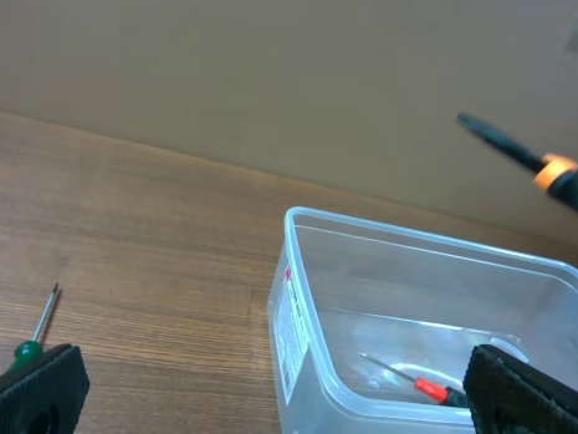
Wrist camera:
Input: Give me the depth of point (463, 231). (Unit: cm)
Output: About 67 cm.
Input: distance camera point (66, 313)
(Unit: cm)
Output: Around 29 cm.
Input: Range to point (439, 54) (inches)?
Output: That's 22 in.
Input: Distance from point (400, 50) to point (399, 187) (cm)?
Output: My estimate is 22 cm.
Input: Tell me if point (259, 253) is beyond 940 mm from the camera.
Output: no
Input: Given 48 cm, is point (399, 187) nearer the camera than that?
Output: no
